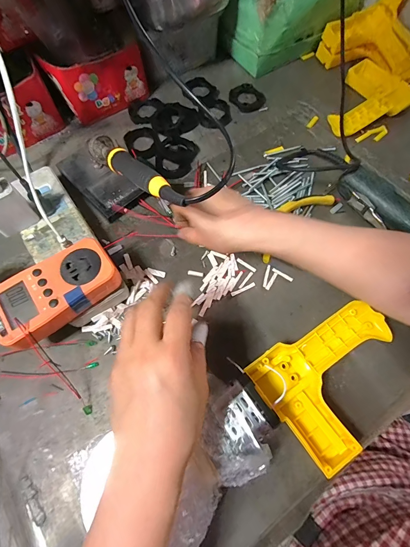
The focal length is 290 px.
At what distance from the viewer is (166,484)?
0.18m

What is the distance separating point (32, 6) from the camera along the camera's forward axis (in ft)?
1.20

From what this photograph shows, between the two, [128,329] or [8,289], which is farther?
[8,289]

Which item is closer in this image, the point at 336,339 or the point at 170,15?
the point at 336,339

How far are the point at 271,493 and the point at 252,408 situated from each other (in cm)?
9.3

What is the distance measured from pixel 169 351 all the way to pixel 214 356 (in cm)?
13.9

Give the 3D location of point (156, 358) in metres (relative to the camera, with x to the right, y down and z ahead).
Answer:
(-0.034, 0.059, 0.201)

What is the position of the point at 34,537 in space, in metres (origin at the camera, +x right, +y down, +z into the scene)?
(-0.152, 0.237, 0.259)

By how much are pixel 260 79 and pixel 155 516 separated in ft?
2.01

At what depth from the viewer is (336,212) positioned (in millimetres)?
407

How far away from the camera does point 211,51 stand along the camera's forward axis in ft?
1.73

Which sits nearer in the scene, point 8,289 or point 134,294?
point 8,289

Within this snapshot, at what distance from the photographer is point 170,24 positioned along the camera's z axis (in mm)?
436

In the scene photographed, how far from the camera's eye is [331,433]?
287mm

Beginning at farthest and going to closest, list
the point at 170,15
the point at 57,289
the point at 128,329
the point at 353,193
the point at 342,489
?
the point at 170,15 → the point at 353,193 → the point at 342,489 → the point at 57,289 → the point at 128,329

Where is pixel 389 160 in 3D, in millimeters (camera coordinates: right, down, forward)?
(288, -175, 450)

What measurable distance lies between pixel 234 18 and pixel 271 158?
262mm

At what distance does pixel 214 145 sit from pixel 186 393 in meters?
0.39

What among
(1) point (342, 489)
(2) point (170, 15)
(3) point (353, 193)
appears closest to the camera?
(1) point (342, 489)

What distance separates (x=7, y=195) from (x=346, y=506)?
19.42 inches

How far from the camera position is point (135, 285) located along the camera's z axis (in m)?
0.35

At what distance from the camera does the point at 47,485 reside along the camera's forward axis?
28.1 cm

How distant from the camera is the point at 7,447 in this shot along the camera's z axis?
294mm
